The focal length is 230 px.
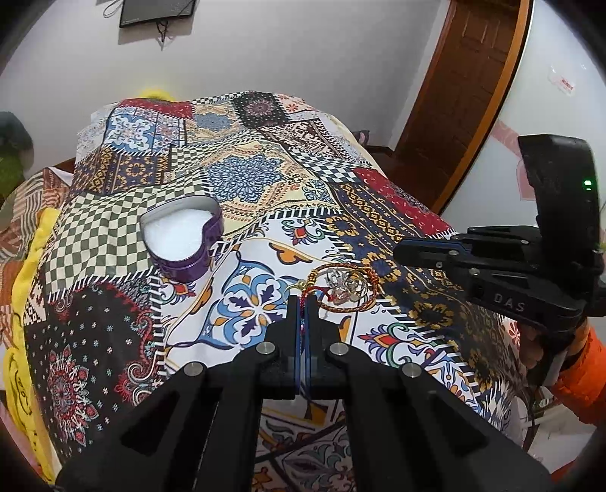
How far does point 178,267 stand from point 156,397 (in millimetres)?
171

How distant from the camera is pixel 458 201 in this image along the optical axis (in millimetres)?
1089

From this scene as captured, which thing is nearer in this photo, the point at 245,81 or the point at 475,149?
the point at 475,149

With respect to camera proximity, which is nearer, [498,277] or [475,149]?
[498,277]

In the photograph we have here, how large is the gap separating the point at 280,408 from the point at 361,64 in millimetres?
1911

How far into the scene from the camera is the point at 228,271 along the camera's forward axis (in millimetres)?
213

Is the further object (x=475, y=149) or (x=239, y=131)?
(x=475, y=149)

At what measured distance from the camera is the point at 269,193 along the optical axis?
1.008 feet

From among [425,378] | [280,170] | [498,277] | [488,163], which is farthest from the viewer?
[488,163]

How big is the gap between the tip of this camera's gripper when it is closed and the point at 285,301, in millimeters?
56

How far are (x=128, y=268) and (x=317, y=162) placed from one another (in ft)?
1.19

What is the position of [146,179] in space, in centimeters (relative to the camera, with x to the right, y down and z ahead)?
(-29.0, -11.8, 34.6)

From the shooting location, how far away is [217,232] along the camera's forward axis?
10.00 inches

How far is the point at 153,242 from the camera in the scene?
0.21 metres

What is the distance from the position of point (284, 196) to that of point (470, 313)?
0.25 m

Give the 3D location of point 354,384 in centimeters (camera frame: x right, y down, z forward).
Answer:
(1.6, 4.3, 6.1)

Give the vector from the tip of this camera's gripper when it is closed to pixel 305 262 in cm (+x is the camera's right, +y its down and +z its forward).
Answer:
(0.2, -1.8, 8.7)

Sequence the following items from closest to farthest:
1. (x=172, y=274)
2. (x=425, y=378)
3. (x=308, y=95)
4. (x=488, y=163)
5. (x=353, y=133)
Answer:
(x=425, y=378) → (x=172, y=274) → (x=488, y=163) → (x=308, y=95) → (x=353, y=133)

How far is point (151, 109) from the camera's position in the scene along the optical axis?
45.3 centimetres

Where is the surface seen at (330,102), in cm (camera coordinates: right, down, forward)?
(19.7, -105.2, 149.3)

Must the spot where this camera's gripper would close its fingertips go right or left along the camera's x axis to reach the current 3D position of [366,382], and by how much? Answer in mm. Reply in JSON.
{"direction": "right", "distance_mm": 20}

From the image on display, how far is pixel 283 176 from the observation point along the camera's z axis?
325mm

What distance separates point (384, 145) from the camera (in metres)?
2.10

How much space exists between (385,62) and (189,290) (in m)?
2.02

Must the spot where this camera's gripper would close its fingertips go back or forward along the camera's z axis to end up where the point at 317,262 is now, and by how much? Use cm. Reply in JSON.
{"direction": "forward", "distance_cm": 8.9}

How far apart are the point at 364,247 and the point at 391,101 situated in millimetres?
2055

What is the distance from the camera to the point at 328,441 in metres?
0.09
